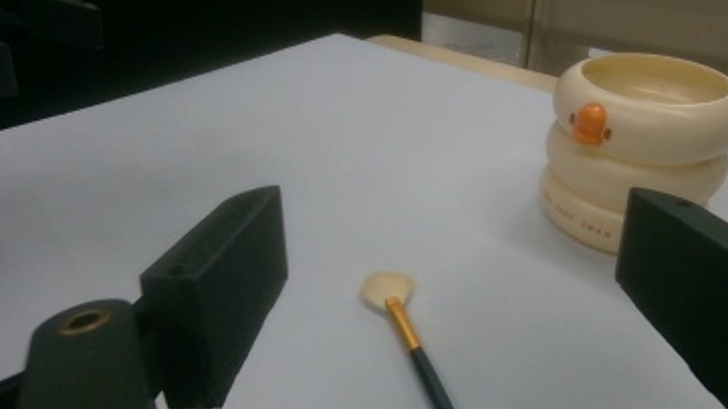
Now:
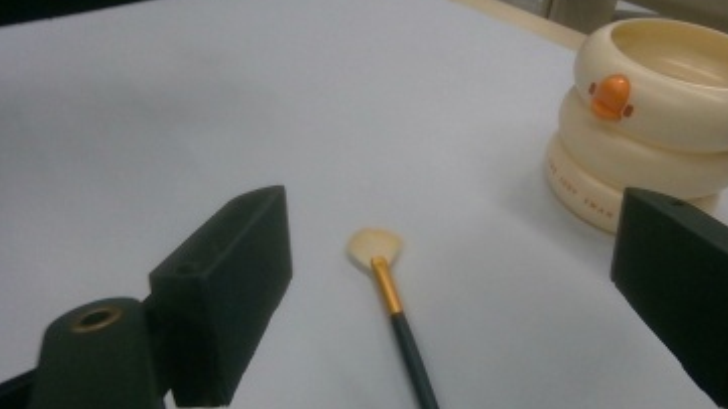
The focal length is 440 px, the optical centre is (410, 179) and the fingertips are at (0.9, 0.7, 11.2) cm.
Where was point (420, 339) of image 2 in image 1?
[441, 371]
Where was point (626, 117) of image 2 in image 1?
[606, 140]
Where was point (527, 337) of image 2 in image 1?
[544, 360]
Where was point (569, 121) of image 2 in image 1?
[557, 153]
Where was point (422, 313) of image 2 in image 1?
[440, 347]
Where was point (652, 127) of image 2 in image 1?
[632, 147]
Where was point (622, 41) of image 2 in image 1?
[593, 75]
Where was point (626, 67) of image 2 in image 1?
[599, 96]
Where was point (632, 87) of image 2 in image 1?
[607, 113]
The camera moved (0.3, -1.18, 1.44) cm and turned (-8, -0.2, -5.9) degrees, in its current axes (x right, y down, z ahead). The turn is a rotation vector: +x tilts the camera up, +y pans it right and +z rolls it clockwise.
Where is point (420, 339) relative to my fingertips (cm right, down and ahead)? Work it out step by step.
In image 1: (441, 371)
Lens distortion: small
With the camera's turn undone = (441, 371) rotated by (8, 0.2, 5.9) degrees = (425, 304)
Shift in y = 304 − 339 = -35 px
Pixels from centre = 304 − 179 = 125 px
Depth = (focal length × move down − pixels from centre × move ahead) / shift = (440 × (-1.18) − 125 × 1.44) / (-35) = (-519.2 − 180) / (-35) = -699.2 / (-35) = 20.0 cm
Right of the camera = (x − centre x) × depth / focal length = (420 − 410) × 20.0 / 440 = 0.5 cm
Down from the camera = (y − centre y) × depth / focal length = (339 − 179) × 20.0 / 440 = 7.3 cm
Offset = (right, down, depth) − fingertips = (0.5, 7.3, 20.0) − (0.9, 0.7, 11.2) = (-0.4, 6.6, 8.8) cm
Between the fingers? no
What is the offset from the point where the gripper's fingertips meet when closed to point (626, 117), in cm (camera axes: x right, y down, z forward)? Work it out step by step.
In image 1: (606, 140)
Lens distortion: small
With the camera's turn undone = (606, 140) rotated by (8, 0.2, 5.9) degrees = (618, 98)
Shift in y = 98 − 117 = -19 px
Pixels from centre = 98 − 179 = -81 px
Depth = (focal length × move down − pixels from centre × move ahead) / shift = (440 × (-1.18) − (-81) × 1.44) / (-19) = (-519.2 − (-116.64)) / (-19) = -402.56 / (-19) = 21.2 cm
Right of the camera = (x − centre x) × depth / focal length = (626 − 410) × 21.2 / 440 = 10.4 cm
Down from the camera = (y − centre y) × depth / focal length = (117 − 179) × 21.2 / 440 = -3.0 cm
Offset = (right, down, depth) − fingertips = (10.4, -3.0, 21.2) − (0.9, 0.7, 11.2) = (9.5, -3.7, 10.0) cm
Between the fingers? no
